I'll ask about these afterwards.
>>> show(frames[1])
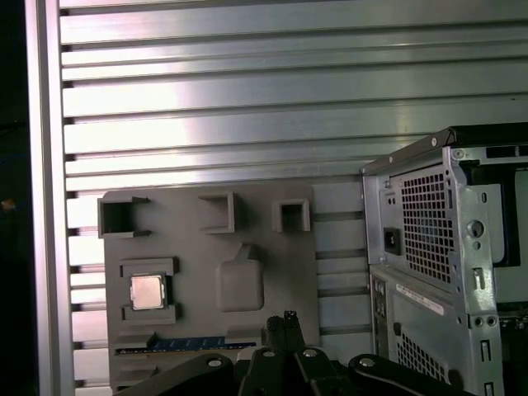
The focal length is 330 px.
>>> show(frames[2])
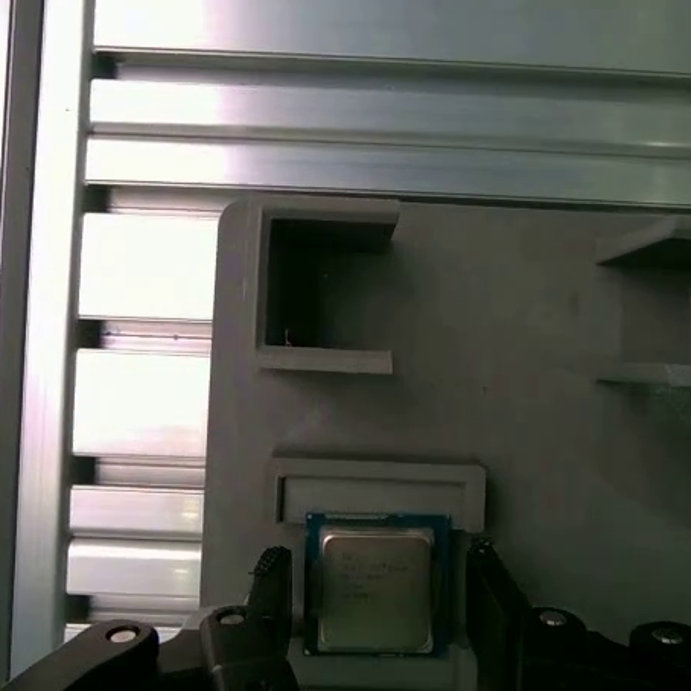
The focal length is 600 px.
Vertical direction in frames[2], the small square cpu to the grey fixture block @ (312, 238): up.
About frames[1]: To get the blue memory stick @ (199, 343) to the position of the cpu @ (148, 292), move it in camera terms 0.051 meters to the left, 0.050 meters up and 0.003 meters forward.
